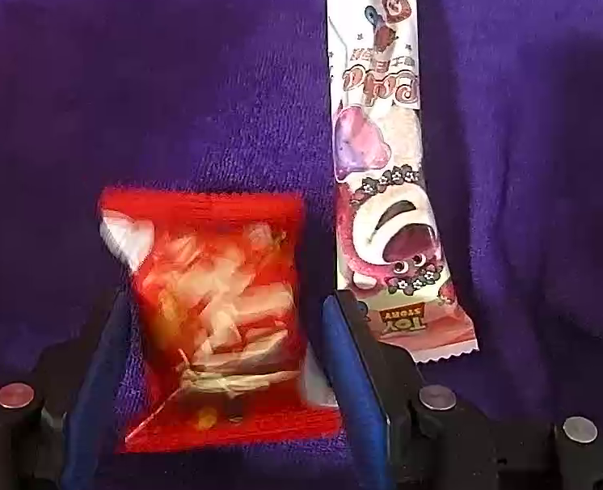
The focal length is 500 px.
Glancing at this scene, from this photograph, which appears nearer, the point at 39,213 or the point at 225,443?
the point at 225,443

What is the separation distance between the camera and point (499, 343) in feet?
0.424

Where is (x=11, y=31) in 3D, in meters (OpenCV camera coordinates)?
(-0.118, -0.086, 0.165)

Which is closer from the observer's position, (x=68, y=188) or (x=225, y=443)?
(x=225, y=443)

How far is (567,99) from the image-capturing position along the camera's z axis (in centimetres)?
13.1

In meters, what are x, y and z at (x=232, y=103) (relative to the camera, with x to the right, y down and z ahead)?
(-0.022, -0.045, 0.153)

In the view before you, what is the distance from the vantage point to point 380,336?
128 mm

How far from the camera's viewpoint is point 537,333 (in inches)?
5.02

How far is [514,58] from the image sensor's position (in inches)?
5.54

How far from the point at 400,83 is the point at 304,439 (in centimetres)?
10.0

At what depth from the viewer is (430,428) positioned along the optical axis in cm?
7.8

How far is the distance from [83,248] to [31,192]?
0.030 metres

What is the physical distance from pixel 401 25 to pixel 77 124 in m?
0.111

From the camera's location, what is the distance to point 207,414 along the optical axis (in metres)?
0.120

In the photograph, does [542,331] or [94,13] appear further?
[94,13]

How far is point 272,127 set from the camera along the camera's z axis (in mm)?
151

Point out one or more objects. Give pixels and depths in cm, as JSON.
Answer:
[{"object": "red packet", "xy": [217, 303], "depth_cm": 11.8}]

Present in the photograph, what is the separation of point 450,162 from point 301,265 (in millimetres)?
53
